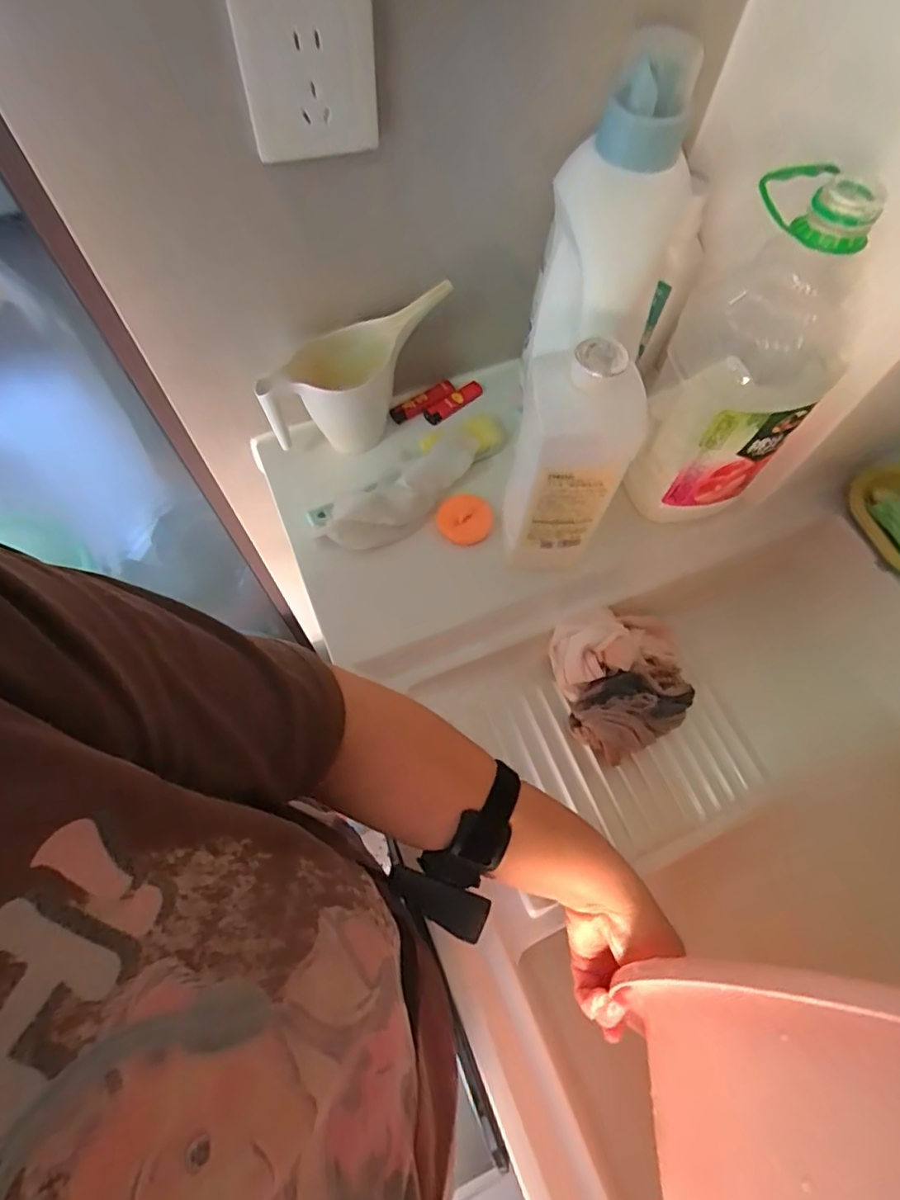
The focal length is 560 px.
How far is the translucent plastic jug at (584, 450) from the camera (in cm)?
46.1
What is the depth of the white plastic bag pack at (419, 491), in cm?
56.0
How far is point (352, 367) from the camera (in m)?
0.52
